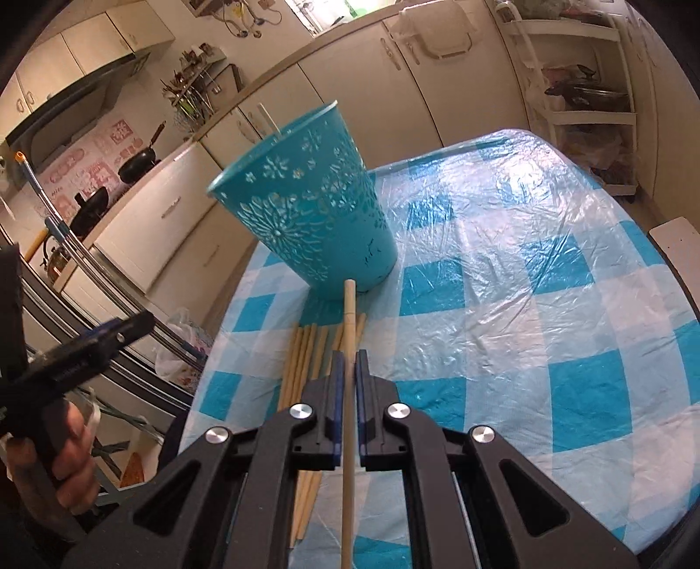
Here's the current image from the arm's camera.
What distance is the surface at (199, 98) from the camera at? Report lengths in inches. Around 47.6 inches
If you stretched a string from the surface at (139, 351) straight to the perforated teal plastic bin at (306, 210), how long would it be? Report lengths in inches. Around 45.0 inches
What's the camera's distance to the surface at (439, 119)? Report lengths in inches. Around 31.4 inches
